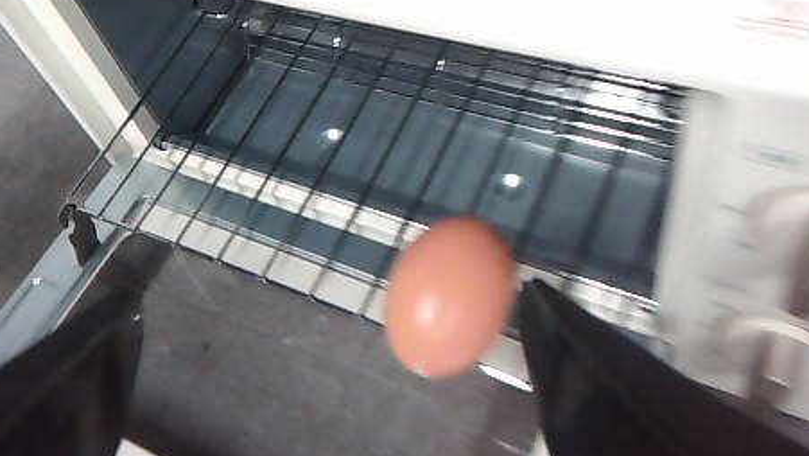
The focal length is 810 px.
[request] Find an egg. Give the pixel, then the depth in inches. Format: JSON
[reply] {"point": [451, 298], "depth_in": 11.5}
